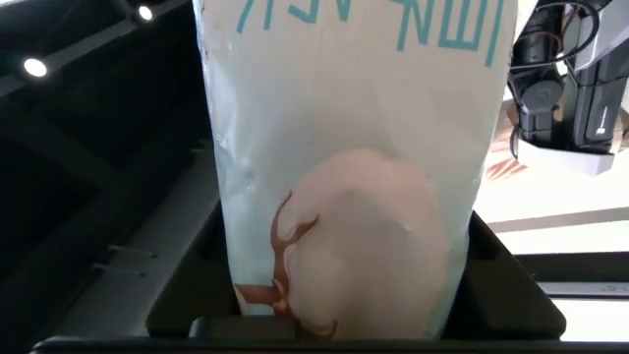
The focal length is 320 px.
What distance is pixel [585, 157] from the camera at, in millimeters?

508 millimeters

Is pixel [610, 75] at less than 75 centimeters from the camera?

yes

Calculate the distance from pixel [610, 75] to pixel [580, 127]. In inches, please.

3.3 inches

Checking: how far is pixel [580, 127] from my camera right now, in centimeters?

47.9 centimeters

